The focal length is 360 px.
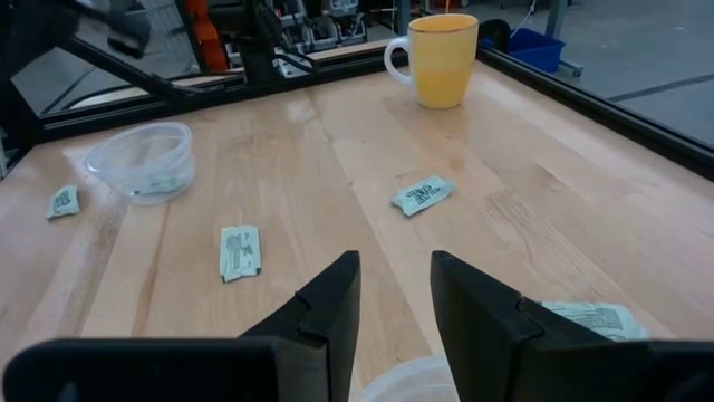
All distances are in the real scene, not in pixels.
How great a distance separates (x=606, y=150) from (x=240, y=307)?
380 millimetres

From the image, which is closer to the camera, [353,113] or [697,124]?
[353,113]

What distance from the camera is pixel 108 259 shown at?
318mm

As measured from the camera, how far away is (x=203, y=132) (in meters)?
0.506

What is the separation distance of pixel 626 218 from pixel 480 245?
0.123 m

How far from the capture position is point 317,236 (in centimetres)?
31.4

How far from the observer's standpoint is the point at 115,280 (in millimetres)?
297

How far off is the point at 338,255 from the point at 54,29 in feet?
0.999

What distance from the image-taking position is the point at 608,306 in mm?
229

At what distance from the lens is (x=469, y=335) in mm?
77

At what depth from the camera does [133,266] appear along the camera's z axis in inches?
12.15

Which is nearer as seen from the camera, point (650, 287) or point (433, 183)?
point (650, 287)

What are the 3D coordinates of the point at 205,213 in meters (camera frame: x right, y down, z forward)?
(-0.151, 0.011, 0.356)

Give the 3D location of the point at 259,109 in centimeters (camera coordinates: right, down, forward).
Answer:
(-15.0, -14.1, 54.6)

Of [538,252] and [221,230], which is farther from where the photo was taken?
[221,230]

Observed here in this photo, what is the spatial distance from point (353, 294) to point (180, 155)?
0.344 metres

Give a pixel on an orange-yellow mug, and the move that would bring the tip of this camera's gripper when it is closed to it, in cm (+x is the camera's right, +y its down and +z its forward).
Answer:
[443, 58], offset (9.1, -19.0, 31.9)

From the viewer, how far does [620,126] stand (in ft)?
1.268
